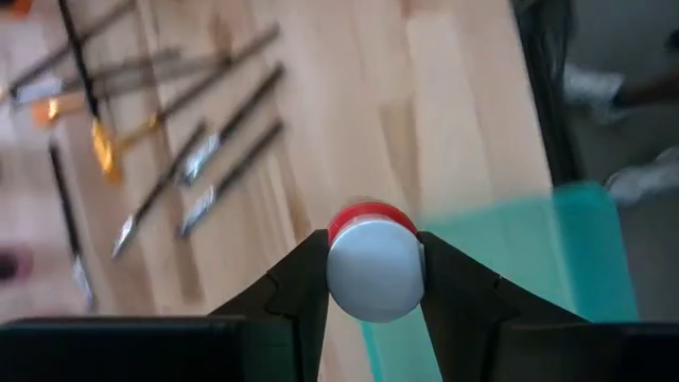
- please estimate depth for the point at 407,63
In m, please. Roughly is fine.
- Somewhere near 0.30 metres.
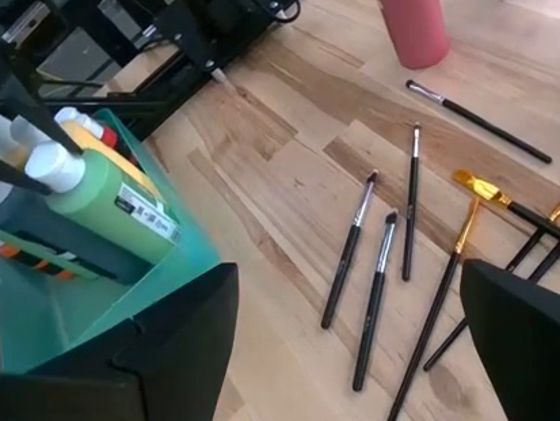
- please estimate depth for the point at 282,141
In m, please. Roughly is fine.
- Somewhere near 0.44 metres.
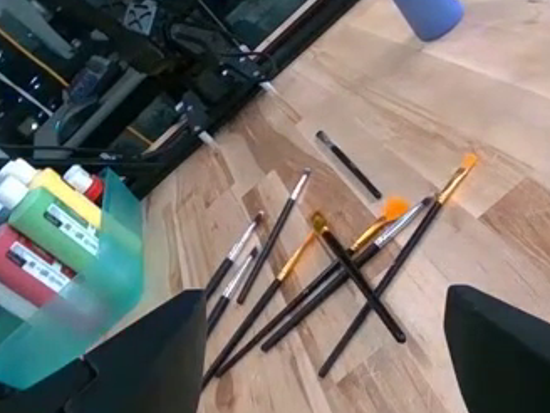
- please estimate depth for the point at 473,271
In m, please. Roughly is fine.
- Somewhere near 0.29 metres.
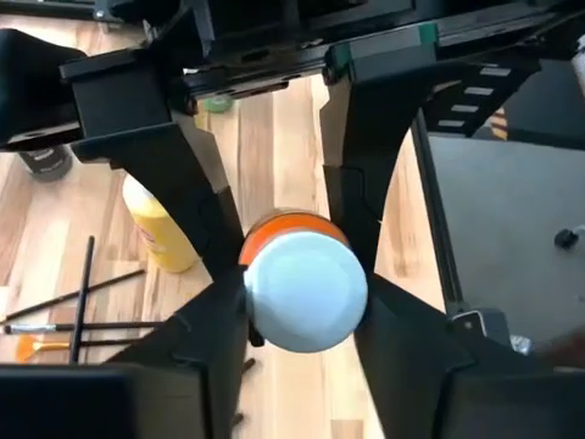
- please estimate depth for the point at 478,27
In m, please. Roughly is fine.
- Somewhere near 0.11 metres.
